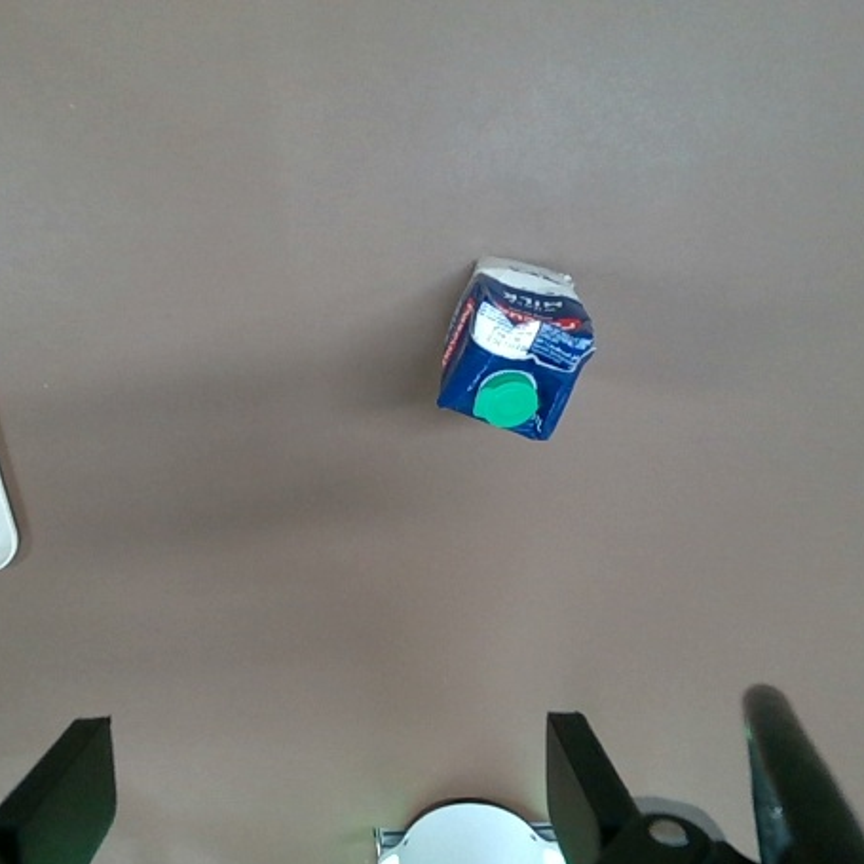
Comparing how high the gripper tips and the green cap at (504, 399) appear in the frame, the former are lower.
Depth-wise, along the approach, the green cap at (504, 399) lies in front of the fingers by 23.9 centimetres.
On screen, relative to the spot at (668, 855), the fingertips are higher.
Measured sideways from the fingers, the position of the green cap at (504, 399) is 8.0 centimetres right.
